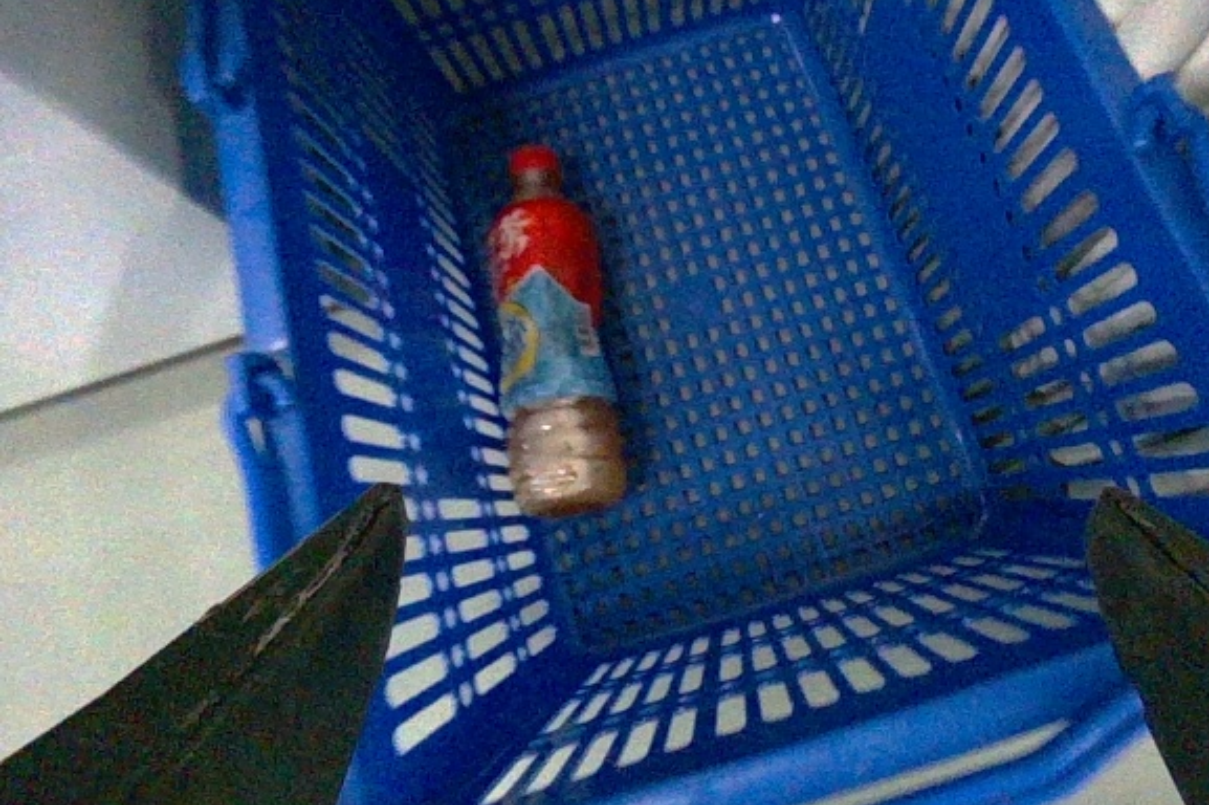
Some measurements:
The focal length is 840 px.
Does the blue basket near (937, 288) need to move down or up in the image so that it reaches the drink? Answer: down
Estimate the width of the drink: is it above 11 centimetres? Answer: no
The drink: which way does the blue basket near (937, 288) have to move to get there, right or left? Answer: left
